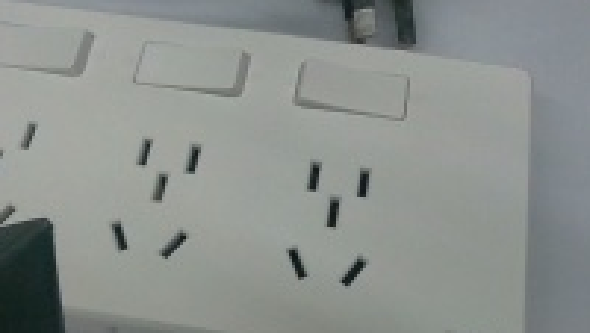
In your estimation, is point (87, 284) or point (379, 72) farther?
point (379, 72)

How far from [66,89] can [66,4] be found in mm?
55

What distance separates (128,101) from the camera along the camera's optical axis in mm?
172

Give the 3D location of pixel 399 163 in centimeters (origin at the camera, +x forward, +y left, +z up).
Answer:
(16.3, -2.7, 0.1)

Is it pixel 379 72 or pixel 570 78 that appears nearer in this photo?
pixel 379 72

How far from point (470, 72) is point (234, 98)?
6.4 cm

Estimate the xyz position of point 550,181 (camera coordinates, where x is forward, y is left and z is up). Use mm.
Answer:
(186, -75, -4)

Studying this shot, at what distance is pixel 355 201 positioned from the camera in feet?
0.521

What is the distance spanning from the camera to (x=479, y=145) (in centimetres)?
16.5

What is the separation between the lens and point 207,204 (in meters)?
0.159

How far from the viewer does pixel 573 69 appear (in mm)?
203

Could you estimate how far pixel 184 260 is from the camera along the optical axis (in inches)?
6.03

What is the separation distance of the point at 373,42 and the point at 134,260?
4.06 inches

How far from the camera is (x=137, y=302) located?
0.149m

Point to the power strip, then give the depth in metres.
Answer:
(128,213), 0.159 metres

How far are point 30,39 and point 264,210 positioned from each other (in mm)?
82

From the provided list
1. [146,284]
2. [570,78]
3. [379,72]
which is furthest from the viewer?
[570,78]

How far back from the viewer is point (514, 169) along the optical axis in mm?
162
